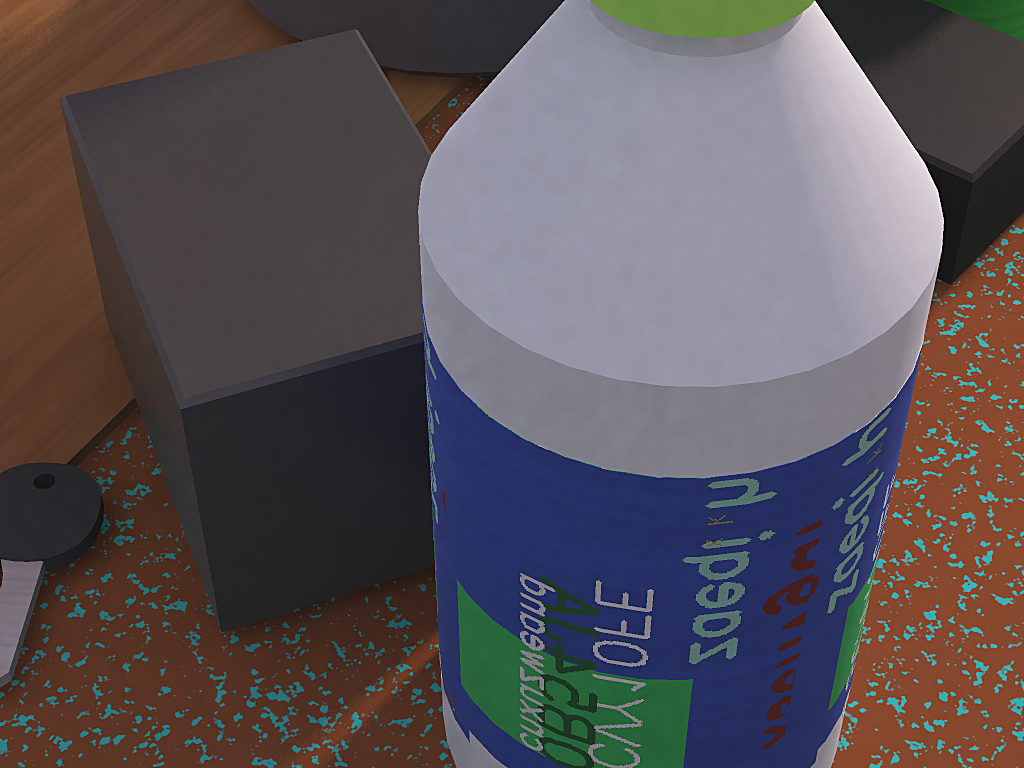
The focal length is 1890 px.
the block seen at (270, 312) range from camera - 30.5 cm
distance from camera to the surface at (228, 313) - 30.5 cm
nearer of the key seen at (39, 540) and the surface at (705, 365) - the surface at (705, 365)
sensor-to-surface at (782, 95) distance - 21.8 cm
straight-line distance the block seen at (270, 312) to the key seen at (39, 540) - 7.2 cm
the surface at (782, 95) to the surface at (573, 715) straight line - 10.2 cm
nearer item, the surface at (202, 408) vs the surface at (70, 403) - the surface at (202, 408)
the surface at (461, 452)–the surface at (70, 403) distance - 14.4 cm
